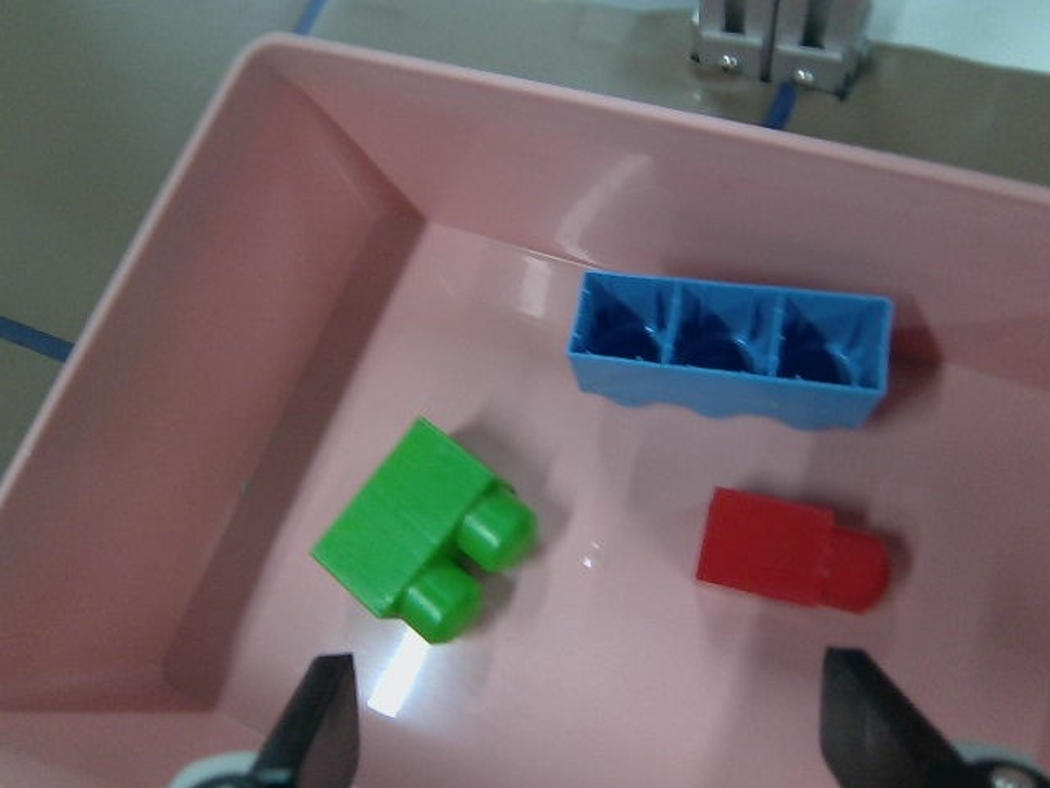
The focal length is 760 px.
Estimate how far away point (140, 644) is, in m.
0.29
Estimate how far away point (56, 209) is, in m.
0.40
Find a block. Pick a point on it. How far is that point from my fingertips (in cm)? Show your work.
Where the fingertips would meet: at (584, 669), depth ≈ 16.0 cm
Block: at (432, 509), depth ≈ 26.6 cm
Forward = object depth − fingertip depth = 26.6 − 16.0 = 10.6 cm
Right of the fingertips ≈ -4.5 cm
Down from the fingertips ≈ -1.7 cm
Distance = √(forward² + right² + down²) = √(10.6² + (-4.5)² + (-1.7)²) = 11.6 cm
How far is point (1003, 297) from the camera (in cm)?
22.7
